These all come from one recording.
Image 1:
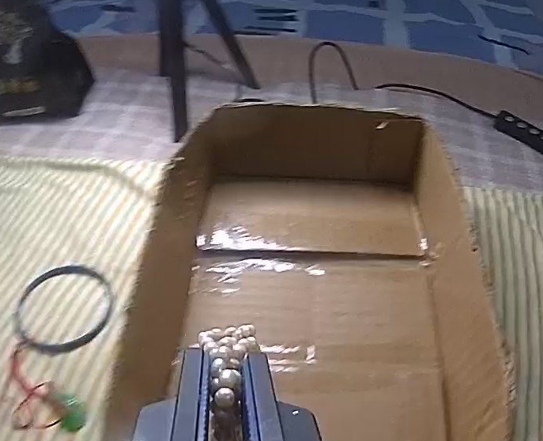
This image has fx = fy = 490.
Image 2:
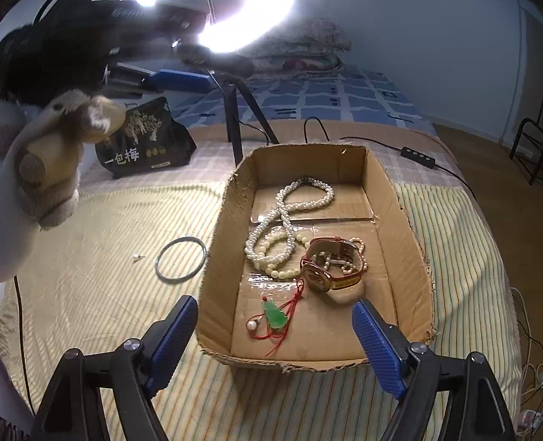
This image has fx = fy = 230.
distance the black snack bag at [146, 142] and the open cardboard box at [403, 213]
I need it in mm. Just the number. 463
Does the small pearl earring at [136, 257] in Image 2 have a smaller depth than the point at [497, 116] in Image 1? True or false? true
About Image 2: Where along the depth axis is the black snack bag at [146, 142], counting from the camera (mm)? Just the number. 409
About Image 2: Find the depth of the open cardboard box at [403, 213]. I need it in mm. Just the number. 197
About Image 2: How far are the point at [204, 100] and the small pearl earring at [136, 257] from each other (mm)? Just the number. 833
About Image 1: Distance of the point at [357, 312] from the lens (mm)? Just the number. 290
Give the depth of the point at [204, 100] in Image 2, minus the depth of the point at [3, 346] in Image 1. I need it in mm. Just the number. 604
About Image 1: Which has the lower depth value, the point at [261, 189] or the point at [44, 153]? point at [261, 189]
